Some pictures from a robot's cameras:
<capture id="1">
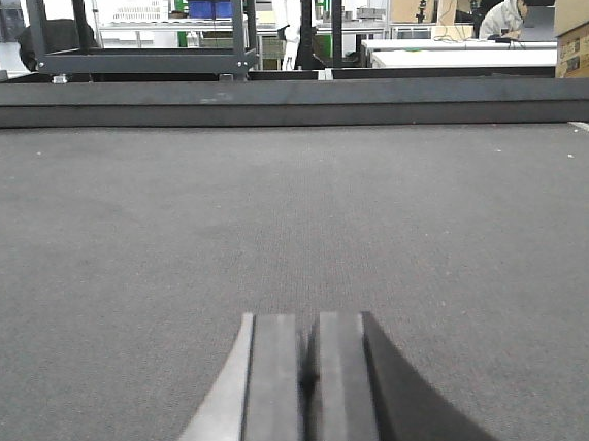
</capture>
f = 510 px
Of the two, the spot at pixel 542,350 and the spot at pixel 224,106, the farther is the spot at pixel 224,106.
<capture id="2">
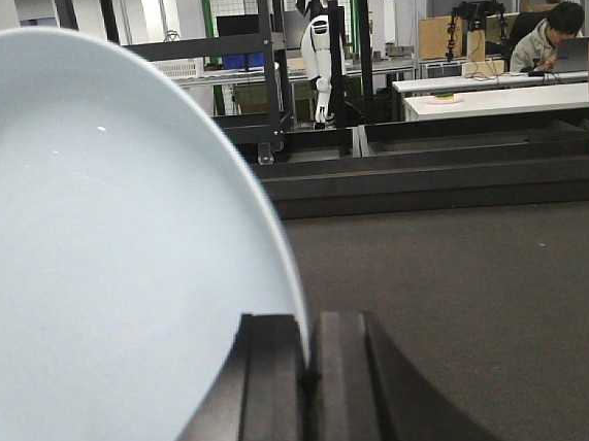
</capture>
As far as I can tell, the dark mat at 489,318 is 62.4cm from the camera.
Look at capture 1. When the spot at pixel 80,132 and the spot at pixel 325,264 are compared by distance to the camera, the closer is the spot at pixel 325,264.
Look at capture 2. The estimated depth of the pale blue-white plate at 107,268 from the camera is 15.8cm.
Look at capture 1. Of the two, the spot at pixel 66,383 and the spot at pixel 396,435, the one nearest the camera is the spot at pixel 396,435.
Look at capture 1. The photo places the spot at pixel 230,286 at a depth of 43.6cm.
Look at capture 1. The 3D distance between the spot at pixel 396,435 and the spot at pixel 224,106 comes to 91.9cm.
